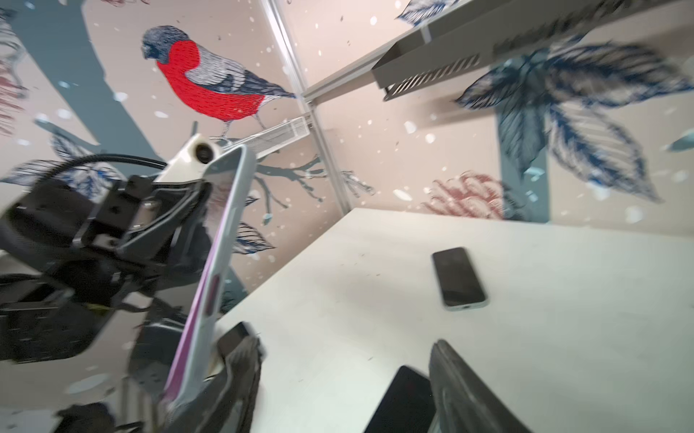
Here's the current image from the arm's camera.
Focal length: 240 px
I need to know if point [94, 52] is closer than 10 inches to the camera. Reply YES or NO. NO
Compared to point [604, 262], how much farther from the lens is point [352, 103] in inches? No need to be exact. 14 inches
How far off is point [352, 103] from point [94, 52] in inches? No need to be exact. 24 inches
Guess how far point [397, 214] is from the lens. I need it in inches. No need to be exact. 31 inches
